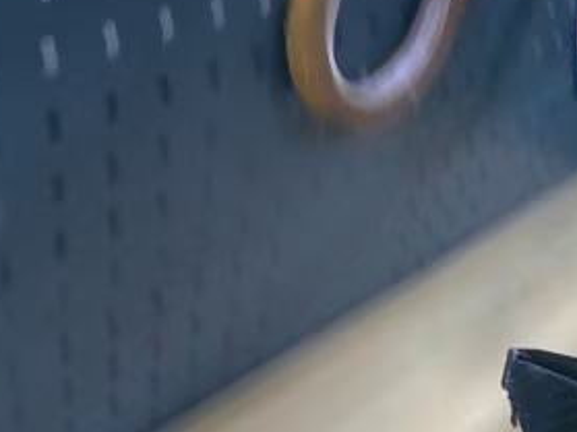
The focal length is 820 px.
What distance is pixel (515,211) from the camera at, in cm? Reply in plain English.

Measured from the camera, pixel (515,211) is 59.7 centimeters away.

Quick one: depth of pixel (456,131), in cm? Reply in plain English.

The estimated depth of pixel (456,131) from the camera is 46.2 centimeters.

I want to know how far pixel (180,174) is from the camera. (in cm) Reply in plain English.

Pixel (180,174) has a depth from the camera of 30.6 centimeters.

